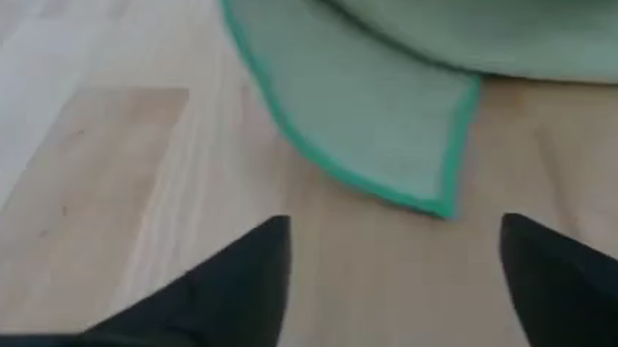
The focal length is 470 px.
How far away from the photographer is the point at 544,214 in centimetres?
15.4

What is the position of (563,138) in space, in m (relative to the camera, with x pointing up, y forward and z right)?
(0.014, 0.175, 0.100)

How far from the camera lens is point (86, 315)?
0.467 feet

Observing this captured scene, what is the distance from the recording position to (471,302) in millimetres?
136

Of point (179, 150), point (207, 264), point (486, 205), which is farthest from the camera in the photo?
point (179, 150)

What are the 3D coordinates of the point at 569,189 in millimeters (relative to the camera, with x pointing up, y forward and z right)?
(-6, 159, 93)

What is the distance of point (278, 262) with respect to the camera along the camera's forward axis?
9.2 centimetres

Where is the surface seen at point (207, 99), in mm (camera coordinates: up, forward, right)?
(31, 199, -42)

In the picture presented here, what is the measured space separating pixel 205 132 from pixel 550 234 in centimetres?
13.4

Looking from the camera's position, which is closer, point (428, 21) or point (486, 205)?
point (486, 205)

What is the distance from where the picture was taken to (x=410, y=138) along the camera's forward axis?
6.95 inches

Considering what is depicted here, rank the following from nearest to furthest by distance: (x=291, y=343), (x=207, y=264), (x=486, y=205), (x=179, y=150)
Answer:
(x=207, y=264), (x=291, y=343), (x=486, y=205), (x=179, y=150)

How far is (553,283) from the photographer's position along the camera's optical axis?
0.079 meters

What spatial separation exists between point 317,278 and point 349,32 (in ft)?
0.342

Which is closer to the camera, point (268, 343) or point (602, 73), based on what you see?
point (268, 343)

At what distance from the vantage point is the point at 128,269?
0.495 ft

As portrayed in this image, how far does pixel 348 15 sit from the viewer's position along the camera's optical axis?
194 millimetres

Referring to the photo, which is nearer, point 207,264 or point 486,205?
point 207,264

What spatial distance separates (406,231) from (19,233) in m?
0.126

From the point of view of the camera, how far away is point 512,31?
0.650ft

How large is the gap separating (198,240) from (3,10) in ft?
0.606

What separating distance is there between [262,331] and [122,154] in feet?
0.395
